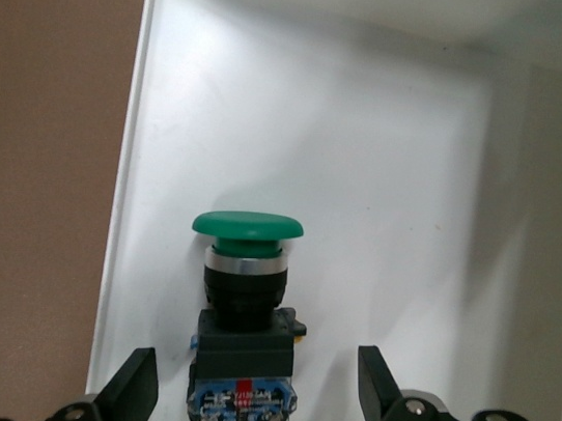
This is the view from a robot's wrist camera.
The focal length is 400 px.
(1) In the image from the wrist camera, what shift lines the gripper up on the green-capped button at pixel column 248, row 227? Report lengths in m.
Solution: left by 0.001 m / up by 0.058 m
(2) Let me know the depth of the green-capped button at pixel column 248, row 227. Report lengths in m.
Solution: 0.131 m
